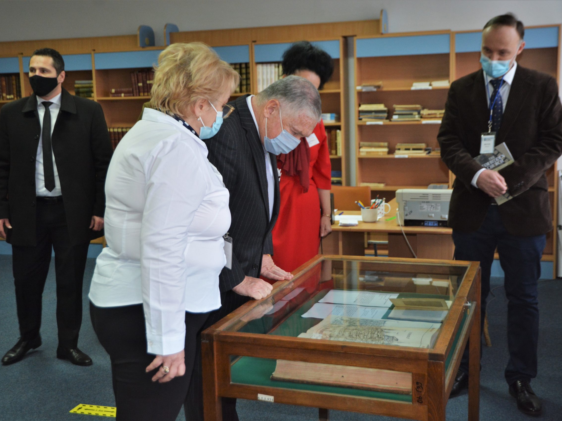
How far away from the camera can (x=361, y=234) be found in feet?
14.9

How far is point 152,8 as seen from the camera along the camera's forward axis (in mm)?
6449

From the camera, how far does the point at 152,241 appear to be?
1217mm

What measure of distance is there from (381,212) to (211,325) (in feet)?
8.35

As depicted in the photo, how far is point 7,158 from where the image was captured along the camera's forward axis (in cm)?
314

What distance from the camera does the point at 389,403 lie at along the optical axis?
121 centimetres

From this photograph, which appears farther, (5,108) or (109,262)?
(5,108)

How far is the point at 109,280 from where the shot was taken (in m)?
1.33

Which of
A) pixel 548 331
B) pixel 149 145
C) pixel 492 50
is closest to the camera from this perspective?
pixel 149 145

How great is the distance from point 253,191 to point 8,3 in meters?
6.62

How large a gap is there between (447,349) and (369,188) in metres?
3.47

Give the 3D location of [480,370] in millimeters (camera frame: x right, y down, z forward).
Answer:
(1160, 927, 3166)

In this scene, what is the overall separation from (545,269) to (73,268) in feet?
14.3

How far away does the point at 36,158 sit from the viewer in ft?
10.1

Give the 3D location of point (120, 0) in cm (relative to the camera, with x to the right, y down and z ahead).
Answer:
(-194, -255, 652)

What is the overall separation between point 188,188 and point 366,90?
4.55m

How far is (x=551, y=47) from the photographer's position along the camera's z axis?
17.7 ft

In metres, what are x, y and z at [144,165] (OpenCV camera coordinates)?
(-0.31, -0.10, 1.24)

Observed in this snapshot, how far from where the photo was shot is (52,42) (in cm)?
664

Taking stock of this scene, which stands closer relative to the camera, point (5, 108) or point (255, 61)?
point (5, 108)

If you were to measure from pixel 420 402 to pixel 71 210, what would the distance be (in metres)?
2.44

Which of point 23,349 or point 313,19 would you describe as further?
point 313,19

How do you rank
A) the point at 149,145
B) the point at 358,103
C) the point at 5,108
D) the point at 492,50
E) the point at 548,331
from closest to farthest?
1. the point at 149,145
2. the point at 492,50
3. the point at 5,108
4. the point at 548,331
5. the point at 358,103
